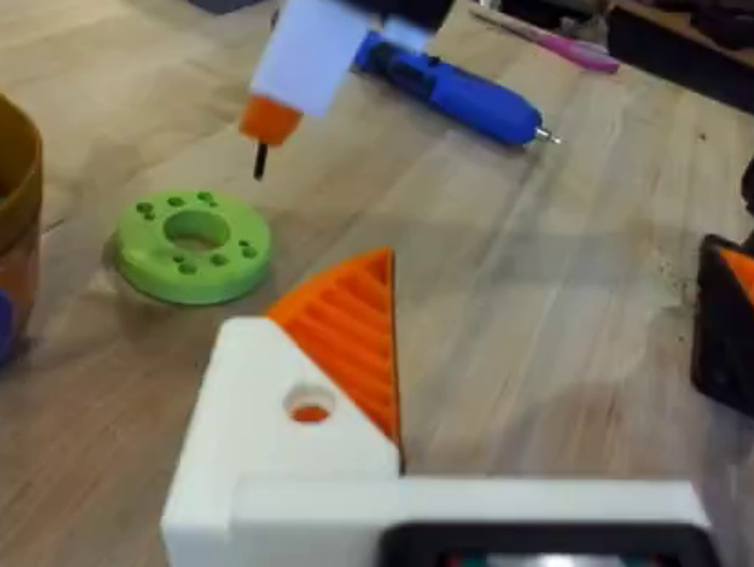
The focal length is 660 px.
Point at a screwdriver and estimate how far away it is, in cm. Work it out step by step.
Pixel: (445, 84)
Edges: (445, 115), (467, 71)
Apparent size = sqrt((467 - 445)^2 + (115 - 71)^2) = 49 px
Real size ≈ 4.5 cm
Depth = focal length * real size / apparent size = 660 * 4.5 / 49 = 60.6 cm
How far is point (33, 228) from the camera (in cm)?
28.2
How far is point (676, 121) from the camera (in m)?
0.80
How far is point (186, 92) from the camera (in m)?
0.55
